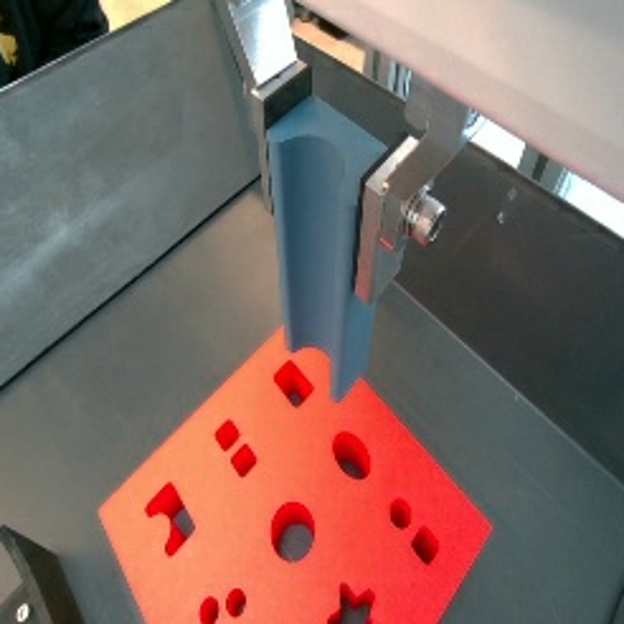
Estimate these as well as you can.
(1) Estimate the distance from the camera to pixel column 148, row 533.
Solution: Around 31.3 cm.
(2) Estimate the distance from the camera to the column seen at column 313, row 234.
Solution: Around 15.4 cm.
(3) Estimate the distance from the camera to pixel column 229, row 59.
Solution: Around 56.3 cm.
